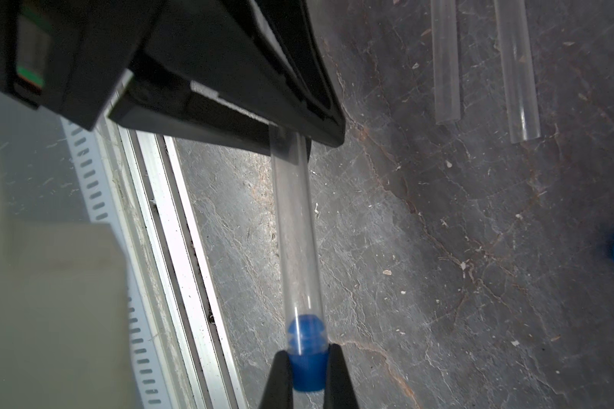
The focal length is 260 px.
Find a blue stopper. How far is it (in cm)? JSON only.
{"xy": [305, 332], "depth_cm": 8.5}
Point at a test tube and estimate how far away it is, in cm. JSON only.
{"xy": [523, 117], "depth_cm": 17.2}
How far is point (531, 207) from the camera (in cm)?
17.9
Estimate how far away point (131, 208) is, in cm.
26.6
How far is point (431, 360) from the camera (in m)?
0.207
